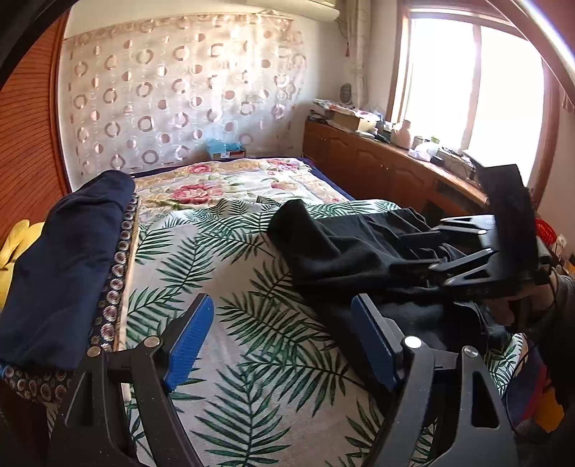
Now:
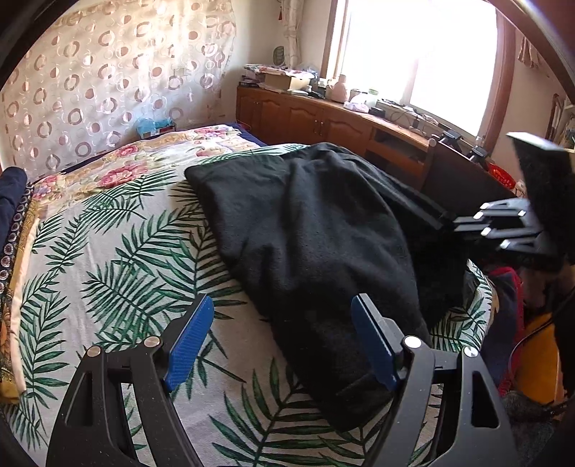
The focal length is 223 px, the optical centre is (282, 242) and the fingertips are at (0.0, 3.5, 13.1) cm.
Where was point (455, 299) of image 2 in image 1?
[495, 341]
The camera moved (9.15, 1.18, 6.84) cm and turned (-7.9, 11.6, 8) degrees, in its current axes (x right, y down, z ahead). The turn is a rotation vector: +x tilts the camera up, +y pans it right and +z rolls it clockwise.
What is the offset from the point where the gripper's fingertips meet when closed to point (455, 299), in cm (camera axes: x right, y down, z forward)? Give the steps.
In image 1: (495, 341)
Lens distortion: too large to triangulate
Depth by eye ≈ 19.7 cm
Right of the camera ≈ 20.5 cm
Down from the camera ≈ 6.7 cm
Offset = (right, down, depth) − fingertips = (20.5, 6.7, 19.7) − (0.0, 3.5, 13.1) = (20.5, 3.2, 6.6) cm
Would the fingertips close on that exact spot? no
